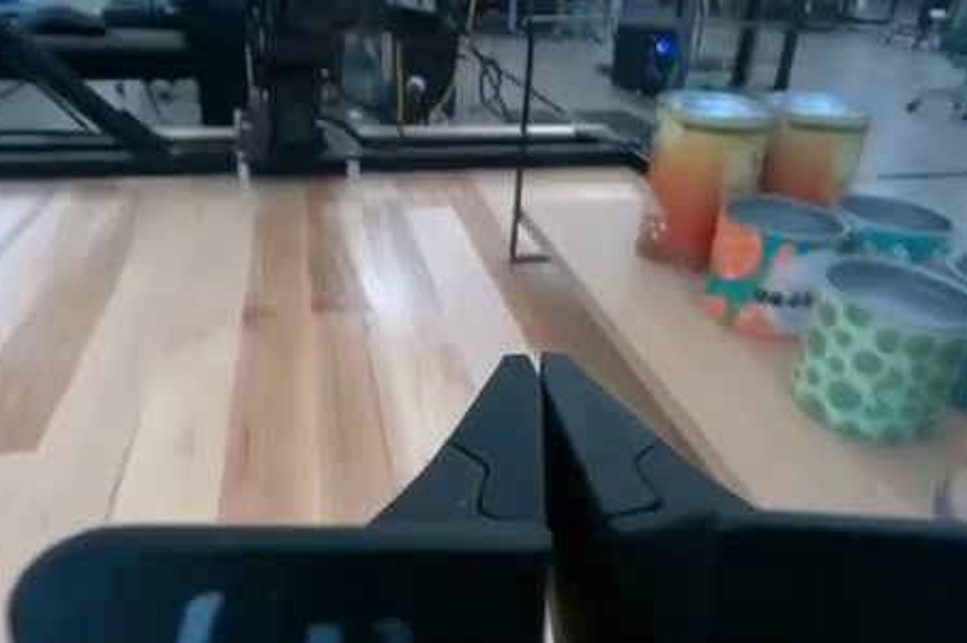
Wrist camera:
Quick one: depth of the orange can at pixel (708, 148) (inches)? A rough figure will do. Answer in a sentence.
The orange can at pixel (708, 148) appears at a camera distance of 16 in.
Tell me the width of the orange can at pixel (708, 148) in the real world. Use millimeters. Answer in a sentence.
To fit around the orange can at pixel (708, 148), the fingers should spread 65 mm.
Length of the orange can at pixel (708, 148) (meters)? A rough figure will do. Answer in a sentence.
The longest measurement of the orange can at pixel (708, 148) is around 0.11 m.
